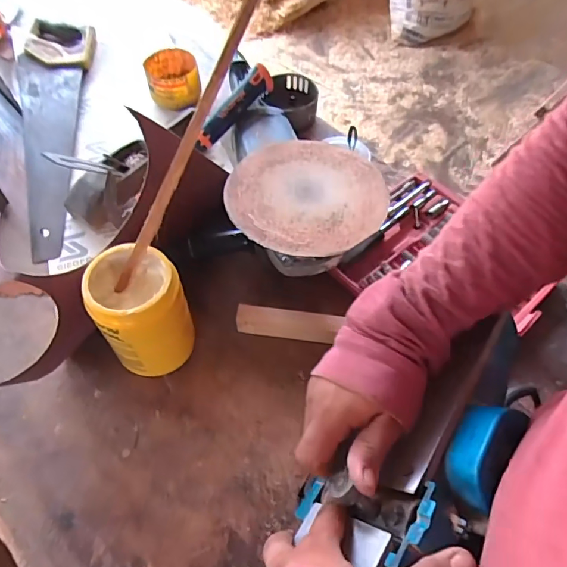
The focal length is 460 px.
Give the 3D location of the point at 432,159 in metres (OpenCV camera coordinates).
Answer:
(0.614, -0.511, 1.896)

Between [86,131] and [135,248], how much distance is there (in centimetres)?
41.8

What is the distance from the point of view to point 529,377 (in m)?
0.563

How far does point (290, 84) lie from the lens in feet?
2.685

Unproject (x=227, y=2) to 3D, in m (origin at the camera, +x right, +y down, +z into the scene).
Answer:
(-0.288, -1.456, 2.382)

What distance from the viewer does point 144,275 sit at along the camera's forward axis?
476 millimetres

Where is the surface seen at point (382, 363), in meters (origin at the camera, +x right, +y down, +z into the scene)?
(0.081, 0.065, 0.377)

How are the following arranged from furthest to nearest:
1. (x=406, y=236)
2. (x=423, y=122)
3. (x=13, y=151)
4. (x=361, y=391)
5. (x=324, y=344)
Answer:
(x=423, y=122), (x=13, y=151), (x=406, y=236), (x=324, y=344), (x=361, y=391)

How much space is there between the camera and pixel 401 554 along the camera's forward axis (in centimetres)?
32.1

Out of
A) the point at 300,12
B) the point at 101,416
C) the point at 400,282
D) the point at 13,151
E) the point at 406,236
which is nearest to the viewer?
the point at 400,282

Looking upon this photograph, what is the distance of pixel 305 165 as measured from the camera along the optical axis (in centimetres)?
53.3

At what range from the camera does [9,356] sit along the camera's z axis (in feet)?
1.833

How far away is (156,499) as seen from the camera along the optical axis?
477 millimetres

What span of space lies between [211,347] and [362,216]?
242 millimetres

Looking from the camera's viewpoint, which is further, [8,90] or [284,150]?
[8,90]

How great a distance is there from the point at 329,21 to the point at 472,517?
2.463m

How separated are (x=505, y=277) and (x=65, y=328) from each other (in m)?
0.415

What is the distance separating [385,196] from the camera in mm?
495

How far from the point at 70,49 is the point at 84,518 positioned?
2.703 feet

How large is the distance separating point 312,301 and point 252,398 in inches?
5.69

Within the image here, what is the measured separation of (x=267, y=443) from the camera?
0.508 m

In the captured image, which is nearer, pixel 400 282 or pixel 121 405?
pixel 400 282

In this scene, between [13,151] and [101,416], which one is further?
[13,151]
